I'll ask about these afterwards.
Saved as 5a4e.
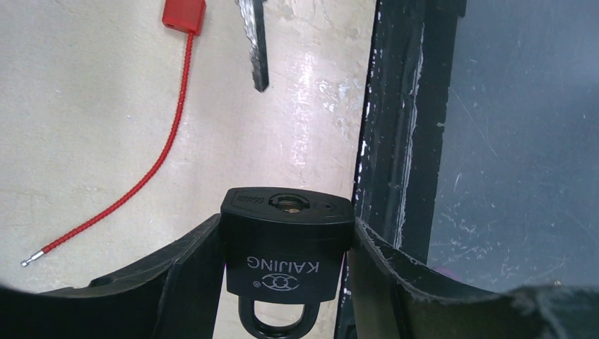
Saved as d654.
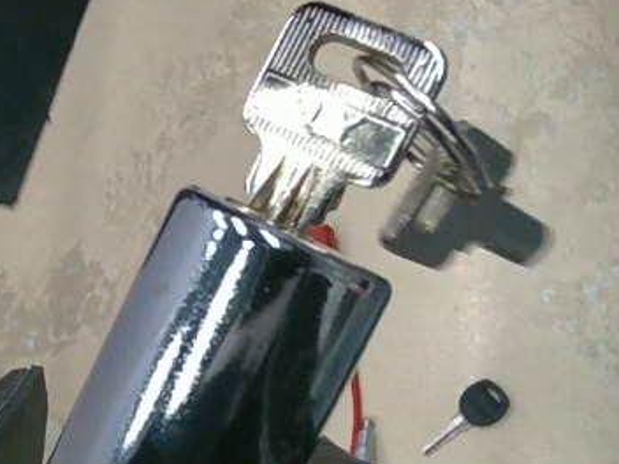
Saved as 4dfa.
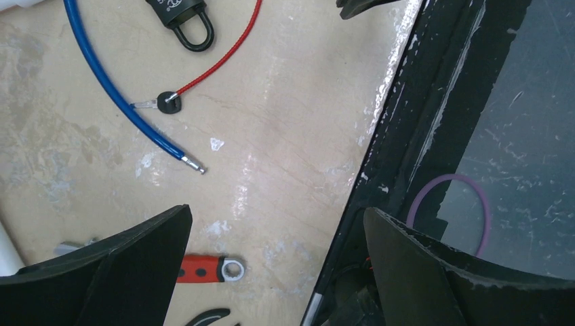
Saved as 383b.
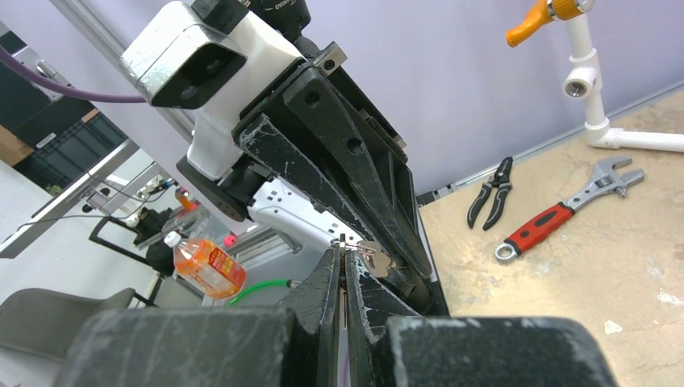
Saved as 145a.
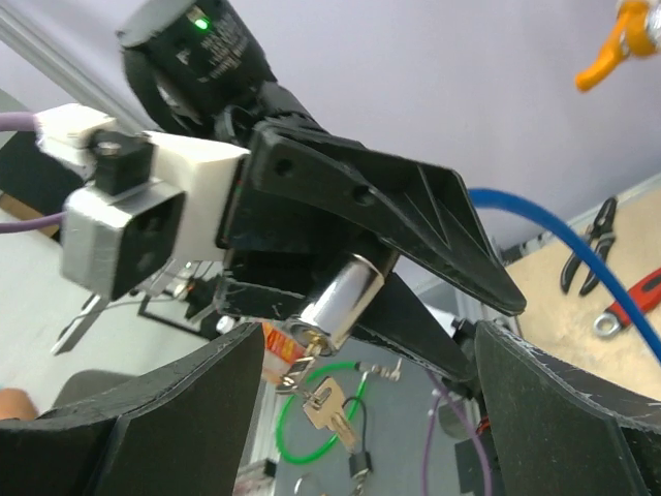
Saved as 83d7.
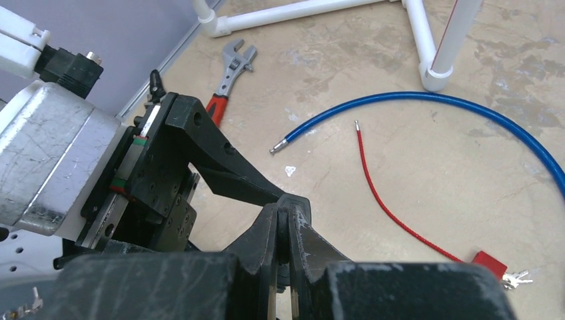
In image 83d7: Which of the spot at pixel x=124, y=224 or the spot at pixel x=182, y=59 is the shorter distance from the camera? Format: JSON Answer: {"answer": "spot at pixel x=124, y=224"}
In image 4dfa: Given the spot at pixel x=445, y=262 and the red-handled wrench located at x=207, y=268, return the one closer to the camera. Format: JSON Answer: {"answer": "spot at pixel x=445, y=262"}
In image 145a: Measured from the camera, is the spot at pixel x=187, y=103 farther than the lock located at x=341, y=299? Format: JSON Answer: {"answer": true}
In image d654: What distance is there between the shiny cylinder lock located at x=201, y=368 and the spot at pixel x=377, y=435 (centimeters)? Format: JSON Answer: {"answer_cm": 44.1}
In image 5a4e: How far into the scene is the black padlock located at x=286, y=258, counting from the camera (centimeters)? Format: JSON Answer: {"answer_cm": 12.5}
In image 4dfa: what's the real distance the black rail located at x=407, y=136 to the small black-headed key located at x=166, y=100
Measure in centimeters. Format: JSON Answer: {"answer_cm": 29.1}
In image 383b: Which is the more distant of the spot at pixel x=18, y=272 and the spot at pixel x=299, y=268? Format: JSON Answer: {"answer": "spot at pixel x=18, y=272"}
